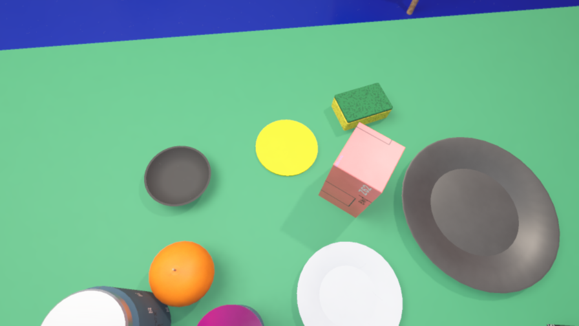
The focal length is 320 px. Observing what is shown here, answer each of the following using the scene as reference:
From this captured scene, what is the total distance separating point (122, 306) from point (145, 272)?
15.2 centimetres

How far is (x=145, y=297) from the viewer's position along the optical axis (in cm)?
36.8

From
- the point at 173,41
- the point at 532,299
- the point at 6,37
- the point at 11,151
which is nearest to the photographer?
the point at 532,299

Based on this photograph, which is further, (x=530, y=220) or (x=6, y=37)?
(x=6, y=37)

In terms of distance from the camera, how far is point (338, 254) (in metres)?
0.464

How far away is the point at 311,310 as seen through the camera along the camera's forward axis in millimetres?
432

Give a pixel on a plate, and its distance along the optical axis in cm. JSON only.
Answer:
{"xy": [349, 288], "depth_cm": 45.4}

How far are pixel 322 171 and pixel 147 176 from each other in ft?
0.888

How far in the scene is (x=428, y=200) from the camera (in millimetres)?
514

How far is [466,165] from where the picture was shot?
0.545 m

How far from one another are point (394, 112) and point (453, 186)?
16.2 centimetres

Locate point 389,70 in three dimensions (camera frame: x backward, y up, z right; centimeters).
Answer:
(-62.4, 17.9, 19.4)

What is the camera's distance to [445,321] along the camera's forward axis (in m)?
0.449

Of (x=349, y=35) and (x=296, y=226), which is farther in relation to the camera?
(x=349, y=35)

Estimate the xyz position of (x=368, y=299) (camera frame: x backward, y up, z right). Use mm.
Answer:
(-450, -190, 109)

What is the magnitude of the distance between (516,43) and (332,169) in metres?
0.562

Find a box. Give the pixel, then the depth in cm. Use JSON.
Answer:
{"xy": [361, 170], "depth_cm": 39.8}

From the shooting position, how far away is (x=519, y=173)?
1.759 feet

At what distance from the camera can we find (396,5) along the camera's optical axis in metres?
1.650

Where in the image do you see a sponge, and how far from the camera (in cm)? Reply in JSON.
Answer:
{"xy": [361, 106], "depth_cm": 54.5}
